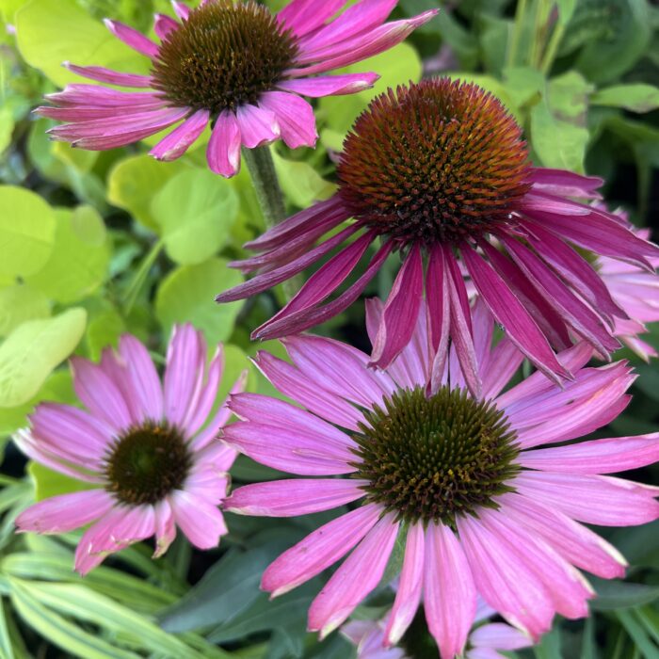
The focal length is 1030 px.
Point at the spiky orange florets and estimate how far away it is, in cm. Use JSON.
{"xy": [434, 163], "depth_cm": 21.9}
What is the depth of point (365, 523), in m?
0.214
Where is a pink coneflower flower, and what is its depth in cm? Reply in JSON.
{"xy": [135, 451], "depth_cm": 27.4}
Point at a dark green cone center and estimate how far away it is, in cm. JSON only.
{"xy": [436, 455], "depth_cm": 22.2}
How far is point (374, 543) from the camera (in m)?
0.209
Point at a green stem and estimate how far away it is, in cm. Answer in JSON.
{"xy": [269, 197], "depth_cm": 24.2}
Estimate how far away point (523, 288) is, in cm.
21.9
